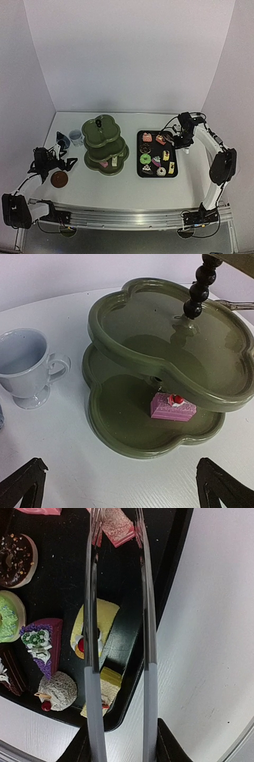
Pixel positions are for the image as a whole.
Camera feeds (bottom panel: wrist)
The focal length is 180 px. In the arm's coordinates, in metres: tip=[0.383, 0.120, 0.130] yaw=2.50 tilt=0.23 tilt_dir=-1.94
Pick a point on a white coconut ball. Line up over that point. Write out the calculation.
White coconut ball: pixel (60, 690)
Spot straight below the gripper: (130, 653)
Offset right in the picture ≈ -0.088 m
Offset up in the picture ≈ -0.043 m
Picture right, in the arm's axes = (cos(yaw), sin(yaw)) = (cos(2.50), sin(2.50)) = (-0.801, 0.598)
Picture up, in the arm's axes = (-sin(yaw), cos(yaw)) = (-0.598, -0.801)
Move = offset right * picture right + offset up * picture up = -0.088 * (-0.801, 0.598) + (-0.043) * (-0.598, -0.801) = (0.096, -0.018) m
Target = tip + move = (0.383, 0.120) + (0.096, -0.018) = (0.479, 0.102) m
Length of the move = sqrt(0.096^2 + (-0.018)^2) = 0.098 m
Lined up already (within 0.02 m)? 0.098 >= 0.02, so no
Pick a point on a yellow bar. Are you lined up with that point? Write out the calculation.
Yellow bar: pixel (110, 680)
Spot straight below the gripper: (130, 653)
Offset right in the picture ≈ -0.023 m
Offset up in the picture ≈ -0.025 m
Picture right, in the arm's axes = (cos(yaw), sin(yaw)) = (cos(2.50), sin(2.50)) = (-0.801, 0.598)
Picture up, in the arm's axes = (-sin(yaw), cos(yaw)) = (-0.598, -0.801)
Move = offset right * picture right + offset up * picture up = -0.023 * (-0.801, 0.598) + (-0.025) * (-0.598, -0.801) = (0.033, 0.006) m
Target = tip + move = (0.383, 0.120) + (0.033, 0.006) = (0.416, 0.126) m
Length of the move = sqrt(0.033^2 + 0.006^2) = 0.034 m
Lined up (within 0.02 m)? 0.034 >= 0.02, so no
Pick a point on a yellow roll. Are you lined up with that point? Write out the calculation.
Yellow roll: pixel (105, 619)
Spot straight below the gripper: (130, 653)
Offset right in the picture ≈ -0.022 m
Offset up in the picture ≈ 0.047 m
Picture right, in the arm's axes = (cos(yaw), sin(yaw)) = (cos(2.50), sin(2.50)) = (-0.801, 0.598)
Picture up, in the arm's axes = (-sin(yaw), cos(yaw)) = (-0.598, -0.801)
Move = offset right * picture right + offset up * picture up = -0.022 * (-0.801, 0.598) + 0.047 * (-0.598, -0.801) = (-0.010, -0.051) m
Target = tip + move = (0.383, 0.120) + (-0.010, -0.051) = (0.373, 0.069) m
Length of the move = sqrt((-0.010)^2 + (-0.051)^2) = 0.052 m
Lined up (within 0.02 m)? 0.052 >= 0.02, so no
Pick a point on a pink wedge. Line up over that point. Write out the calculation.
Pink wedge: pixel (117, 526)
Spot straight below the gripper: (130, 653)
Offset right in the picture ≈ -0.010 m
Offset up in the picture ≈ 0.137 m
Picture right, in the arm's axes = (cos(yaw), sin(yaw)) = (cos(2.50), sin(2.50)) = (-0.801, 0.598)
Picture up, in the arm's axes = (-sin(yaw), cos(yaw)) = (-0.598, -0.801)
Move = offset right * picture right + offset up * picture up = -0.010 * (-0.801, 0.598) + 0.137 * (-0.598, -0.801) = (-0.074, -0.116) m
Target = tip + move = (0.383, 0.120) + (-0.074, -0.116) = (0.309, 0.004) m
Length of the move = sqrt((-0.074)^2 + (-0.116)^2) = 0.138 m
Lined up already (within 0.02 m)? 0.138 >= 0.02, so no
